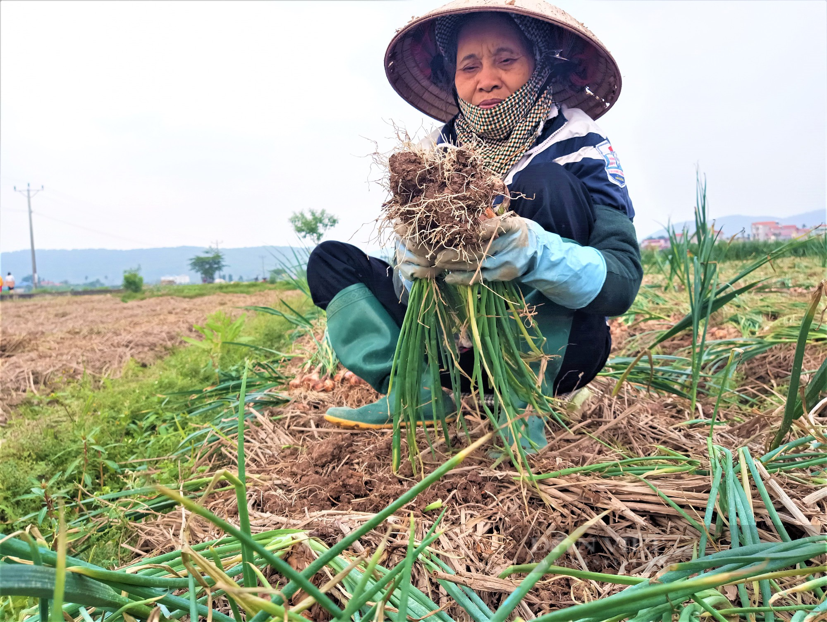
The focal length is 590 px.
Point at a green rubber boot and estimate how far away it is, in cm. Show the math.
Pixel: (367, 357)
Edge pixels: (349, 288), (387, 427)
Apparent size = sqrt((387 - 349)**2 + (427 - 288)**2) = 144 px
Real size ~ 27.6 cm
Distance = focal length * real size / apparent size = 590 * 27.6 / 144 = 113.1 cm
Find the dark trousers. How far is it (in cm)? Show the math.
Pixel: (378, 280)
Edge pixels: (309, 263), (604, 362)
Apparent size = sqrt((604 - 309)**2 + (362 - 263)**2) = 311 px
Real size ~ 60.7 cm
Distance = focal length * real size / apparent size = 590 * 60.7 / 311 = 115.2 cm
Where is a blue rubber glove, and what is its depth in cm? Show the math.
Pixel: (531, 263)
Edge pixels: (439, 253), (604, 273)
Apparent size = sqrt((604 - 439)**2 + (273 - 253)**2) = 166 px
Real size ~ 24.1 cm
Distance = focal length * real size / apparent size = 590 * 24.1 / 166 = 85.7 cm
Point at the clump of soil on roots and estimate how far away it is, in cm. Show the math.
Pixel: (440, 196)
Edge pixels: (385, 179), (503, 211)
Apparent size = sqrt((503 - 385)**2 + (211 - 179)**2) = 122 px
Real size ~ 16.3 cm
Distance = focal length * real size / apparent size = 590 * 16.3 / 122 = 78.8 cm
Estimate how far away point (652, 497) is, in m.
0.796
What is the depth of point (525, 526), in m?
0.796
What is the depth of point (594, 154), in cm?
101.9
